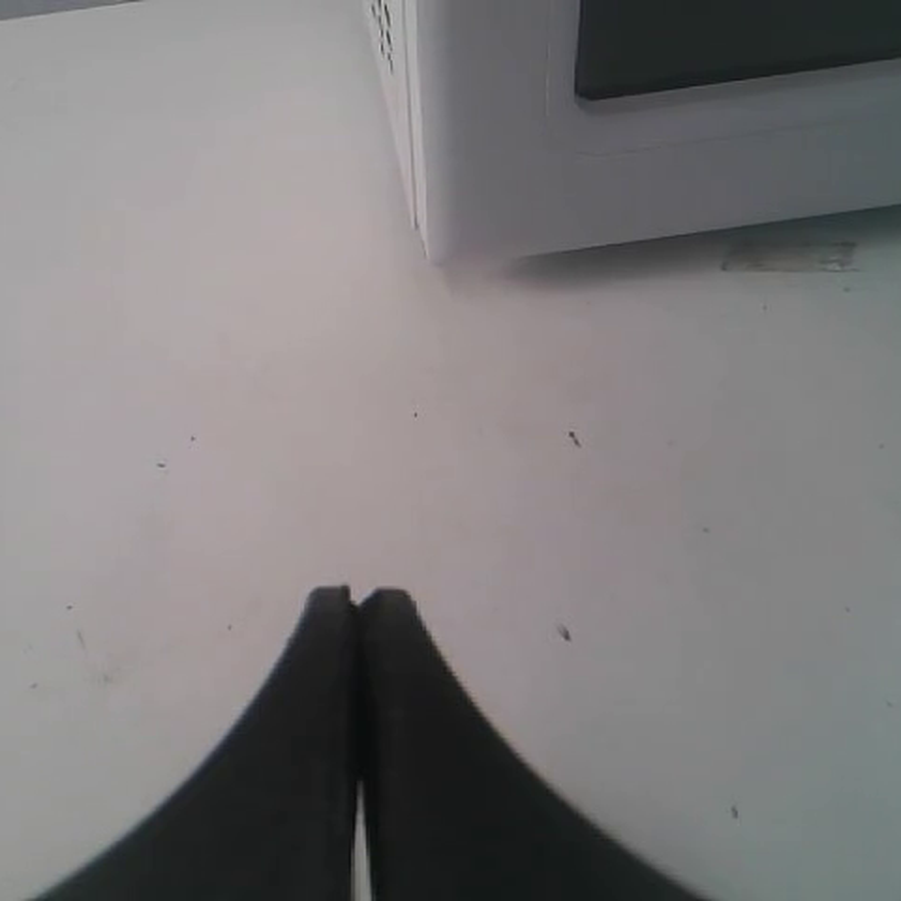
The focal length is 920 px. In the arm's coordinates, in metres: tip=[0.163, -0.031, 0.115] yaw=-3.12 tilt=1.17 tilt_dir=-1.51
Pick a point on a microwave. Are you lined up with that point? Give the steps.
Microwave: at (562, 122)
Going straight down, the gripper lands: below the picture
Offset right in the picture ≈ 0.068 m
Offset up in the picture ≈ 0.241 m
Picture right, in the arm's axes = (cos(yaw), sin(yaw)) = (cos(-3.12), sin(-3.12)) = (-1.000, -0.022)
Picture up, in the arm's axes = (-sin(yaw), cos(yaw)) = (0.022, -1.000)
Move = offset right × picture right + offset up × picture up = 0.068 × (-1.000, -0.022) + 0.241 × (0.022, -1.000) = (-0.063, -0.242) m
Target = tip + move = (0.163, -0.031) + (-0.063, -0.242) = (0.100, -0.273) m
Length of the move = √((-0.063)² + (-0.242)²) = 0.250 m
Lined up (within 0.02 m)? 0.250 ≥ 0.02, so no
